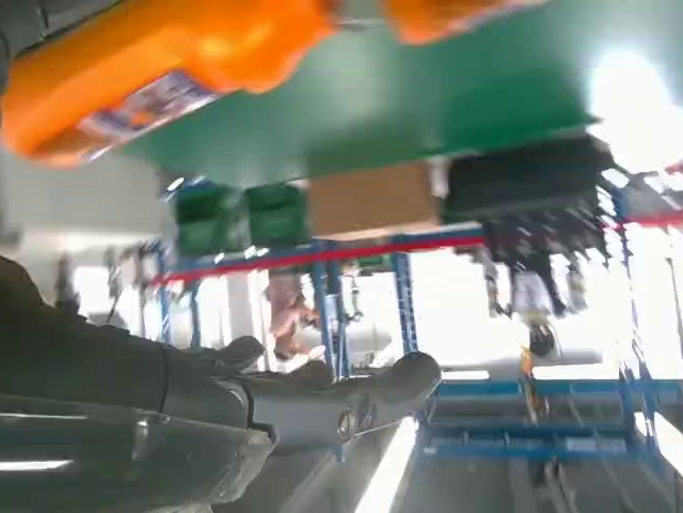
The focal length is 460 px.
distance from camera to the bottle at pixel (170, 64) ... 25.4 cm
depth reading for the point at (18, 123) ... 29.6 cm
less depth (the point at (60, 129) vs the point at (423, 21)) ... the point at (423, 21)
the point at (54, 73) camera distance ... 27.4 cm
